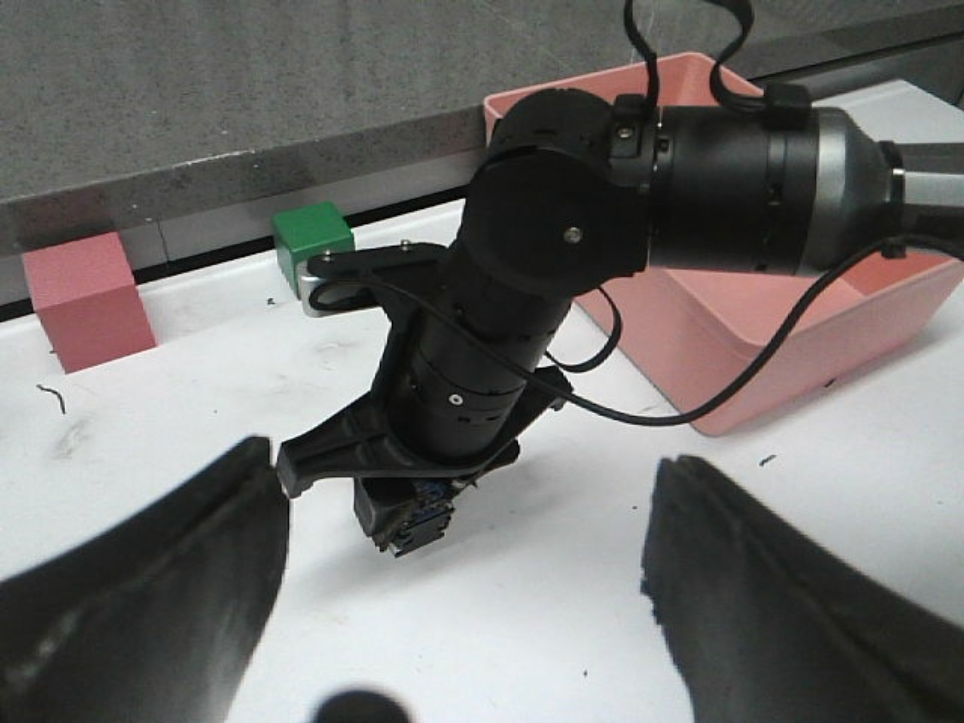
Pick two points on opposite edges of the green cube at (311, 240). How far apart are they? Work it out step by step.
True span: about 6.1 cm
Edge pixels: (277, 260), (346, 222)
Apparent span = sqrt((346 - 277)^2 + (260 - 222)^2) = 79 px
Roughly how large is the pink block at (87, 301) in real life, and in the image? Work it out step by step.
True span: about 8.2 cm
Edge pixels: (69, 242), (106, 360)
Apparent span = sqrt((106 - 69)^2 + (360 - 242)^2) = 124 px
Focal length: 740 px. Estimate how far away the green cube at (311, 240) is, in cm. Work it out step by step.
Depth = focal length * true span / apparent span = 740 * 6.1 / 79 = 57.1 cm
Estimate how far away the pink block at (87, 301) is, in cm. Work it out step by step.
Depth = focal length * true span / apparent span = 740 * 8.2 / 124 = 48.9 cm
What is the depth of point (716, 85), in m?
0.237
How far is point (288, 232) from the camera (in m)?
0.542
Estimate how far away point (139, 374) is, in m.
0.500
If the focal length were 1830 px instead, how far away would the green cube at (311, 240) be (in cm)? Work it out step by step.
Depth = focal length * true span / apparent span = 1830 * 6.1 / 79 = 141.3 cm
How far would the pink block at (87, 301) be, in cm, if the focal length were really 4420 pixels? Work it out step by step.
Depth = focal length * true span / apparent span = 4420 * 8.2 / 124 = 292.3 cm
